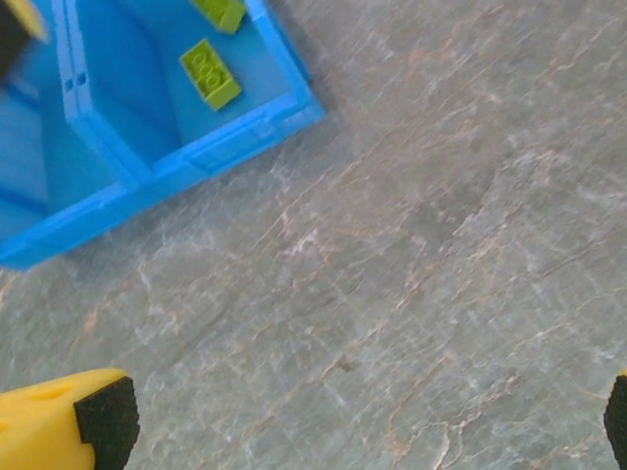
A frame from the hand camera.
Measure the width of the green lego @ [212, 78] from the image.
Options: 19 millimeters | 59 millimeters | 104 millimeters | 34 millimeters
34 millimeters
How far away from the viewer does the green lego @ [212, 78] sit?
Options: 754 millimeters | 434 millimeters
434 millimeters
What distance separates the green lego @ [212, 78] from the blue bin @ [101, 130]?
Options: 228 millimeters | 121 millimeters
121 millimeters
